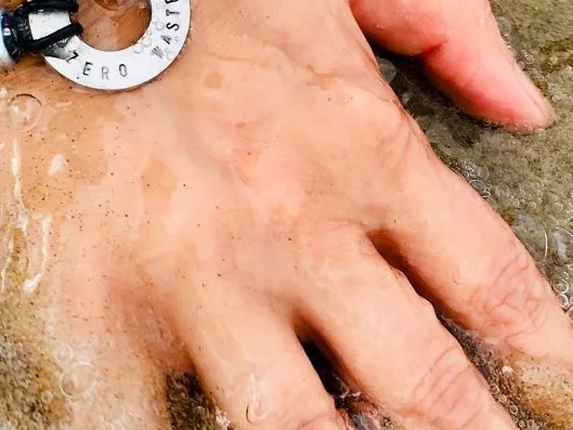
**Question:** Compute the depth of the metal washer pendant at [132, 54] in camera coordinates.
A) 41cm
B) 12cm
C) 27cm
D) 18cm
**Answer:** C

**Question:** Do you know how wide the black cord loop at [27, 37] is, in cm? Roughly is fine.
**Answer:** 1cm

